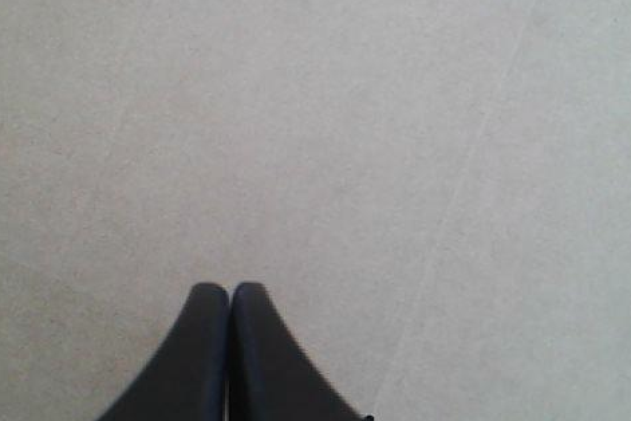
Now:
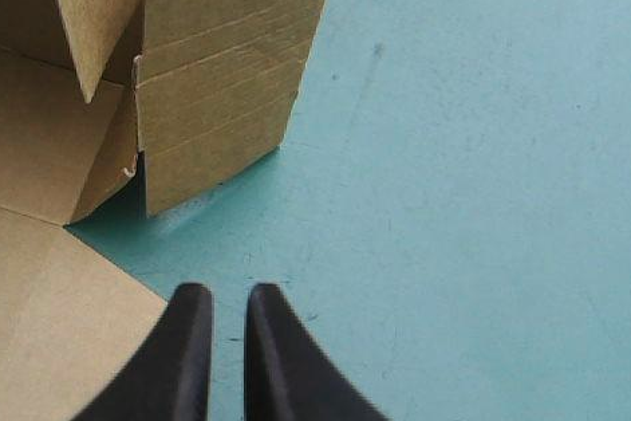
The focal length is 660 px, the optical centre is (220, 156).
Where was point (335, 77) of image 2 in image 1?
out of view
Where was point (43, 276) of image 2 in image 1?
[99, 128]
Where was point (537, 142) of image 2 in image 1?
out of view
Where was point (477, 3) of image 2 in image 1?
out of view
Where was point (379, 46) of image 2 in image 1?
out of view
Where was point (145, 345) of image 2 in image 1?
on the gripper
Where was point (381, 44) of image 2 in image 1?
out of view
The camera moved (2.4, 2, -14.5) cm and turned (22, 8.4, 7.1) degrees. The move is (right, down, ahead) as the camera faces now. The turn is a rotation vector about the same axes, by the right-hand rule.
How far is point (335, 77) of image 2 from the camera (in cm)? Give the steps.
Match in image 1: out of view, so can't triangulate
Estimated depth: about 42.8 cm
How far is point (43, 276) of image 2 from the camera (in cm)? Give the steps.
Match in image 1: (99, 128)
Lens distortion: small
Corrected for the turn = (99, 128) rotated by (-22, -8.4, -7.1) degrees = (-3, 419)
Disparity in y = 419 - 276 = 143 px
Pixels from centre = 419 - 156 = 263 px
Depth = (focal length * move down - pixels from centre * move ahead) / disparity = (660 * 2 - 263 * (-14.5)) / 143 = (1320 - (-3813.5)) / 143 = 5133.5 / 143 = 35.9 cm
